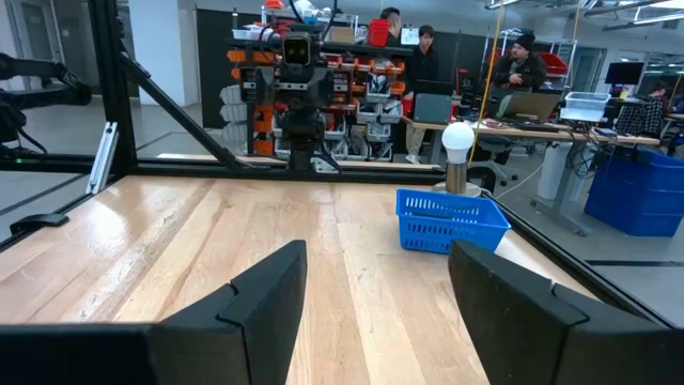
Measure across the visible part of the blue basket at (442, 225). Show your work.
Real size ≈ 14.0 cm
Edges: (399, 218), (505, 230)
Size in the image = sqrt((505 - 399)^2 + (230 - 218)^2) = 107 px
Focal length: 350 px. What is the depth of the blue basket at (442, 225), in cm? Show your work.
Depth = focal length * real size / size in the image = 350 * 14.0 / 107 = 45.8 cm
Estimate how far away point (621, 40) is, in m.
4.25
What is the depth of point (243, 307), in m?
0.06
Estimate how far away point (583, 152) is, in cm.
274.4
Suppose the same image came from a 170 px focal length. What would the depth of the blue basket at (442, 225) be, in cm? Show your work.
Depth = focal length * real size / size in the image = 170 * 14.0 / 107 = 22.2 cm
